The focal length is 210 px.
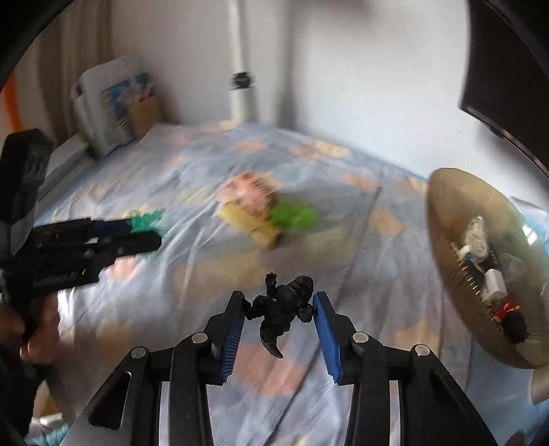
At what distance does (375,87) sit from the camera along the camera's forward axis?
251 mm

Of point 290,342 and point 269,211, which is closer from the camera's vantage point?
point 290,342

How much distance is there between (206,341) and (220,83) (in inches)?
20.11

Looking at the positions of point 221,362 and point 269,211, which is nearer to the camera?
point 221,362

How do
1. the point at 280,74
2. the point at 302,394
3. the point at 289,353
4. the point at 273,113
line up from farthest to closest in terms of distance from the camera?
the point at 273,113 → the point at 280,74 → the point at 289,353 → the point at 302,394

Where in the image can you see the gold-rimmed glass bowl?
[446,240]

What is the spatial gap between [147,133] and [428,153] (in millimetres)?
678

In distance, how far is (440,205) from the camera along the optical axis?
0.200 meters

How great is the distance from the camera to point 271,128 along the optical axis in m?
0.325

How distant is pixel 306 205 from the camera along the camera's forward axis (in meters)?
0.247

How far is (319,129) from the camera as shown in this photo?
36.2cm

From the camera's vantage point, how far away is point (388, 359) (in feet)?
0.211

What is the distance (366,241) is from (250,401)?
0.605 feet

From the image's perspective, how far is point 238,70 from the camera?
0.266 m

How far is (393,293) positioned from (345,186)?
0.160 m

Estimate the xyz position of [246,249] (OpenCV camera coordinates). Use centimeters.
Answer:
(-3.0, 0.7, 20.8)

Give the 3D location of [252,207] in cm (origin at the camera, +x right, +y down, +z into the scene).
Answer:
(-2.7, -3.8, 22.7)

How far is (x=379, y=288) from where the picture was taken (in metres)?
0.174
